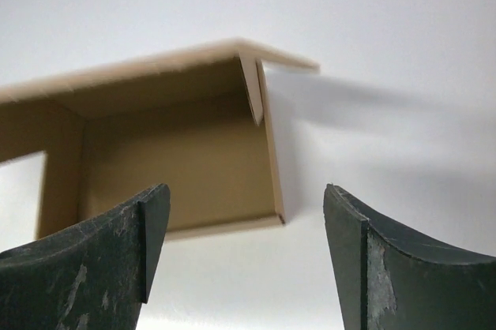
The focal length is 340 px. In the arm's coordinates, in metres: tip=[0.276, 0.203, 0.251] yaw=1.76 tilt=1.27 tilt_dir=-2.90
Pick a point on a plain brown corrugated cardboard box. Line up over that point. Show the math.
Plain brown corrugated cardboard box: pixel (142, 123)
Going straight down, the gripper lands at: (288, 253)
Gap right in the image ≈ -0.188 m
Gap up in the image ≈ 0.168 m
Image right, in the arm's axes = (cos(yaw), sin(yaw)) = (cos(1.76), sin(1.76)) = (-0.188, 0.982)
Image up, in the arm's axes = (-sin(yaw), cos(yaw)) = (-0.982, -0.188)
Move = gap right * image right + gap up * image up = -0.188 * (-0.188, 0.982) + 0.168 * (-0.982, -0.188) = (-0.130, -0.216) m
Target = tip + move = (0.276, 0.203) + (-0.130, -0.216) = (0.146, -0.013) m
Length of the move = sqrt((-0.130)^2 + (-0.216)^2) = 0.252 m
Lined up before moving (within 0.02 m)? 0.252 >= 0.02, so no
